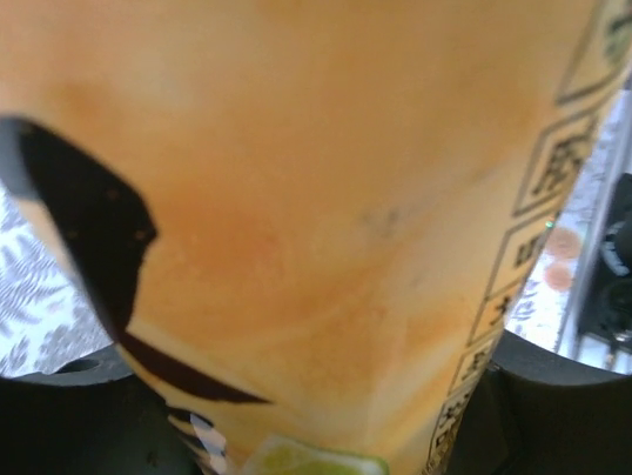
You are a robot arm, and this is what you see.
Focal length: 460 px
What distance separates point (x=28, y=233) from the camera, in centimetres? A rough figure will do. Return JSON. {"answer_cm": 51}
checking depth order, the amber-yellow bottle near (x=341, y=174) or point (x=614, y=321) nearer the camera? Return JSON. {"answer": "amber-yellow bottle near (x=341, y=174)"}
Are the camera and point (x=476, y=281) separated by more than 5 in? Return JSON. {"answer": false}
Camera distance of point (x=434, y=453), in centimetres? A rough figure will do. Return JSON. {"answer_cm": 9}
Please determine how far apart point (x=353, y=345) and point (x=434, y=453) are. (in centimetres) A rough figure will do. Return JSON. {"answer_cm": 4}
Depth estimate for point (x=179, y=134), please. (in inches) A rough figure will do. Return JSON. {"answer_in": 2}
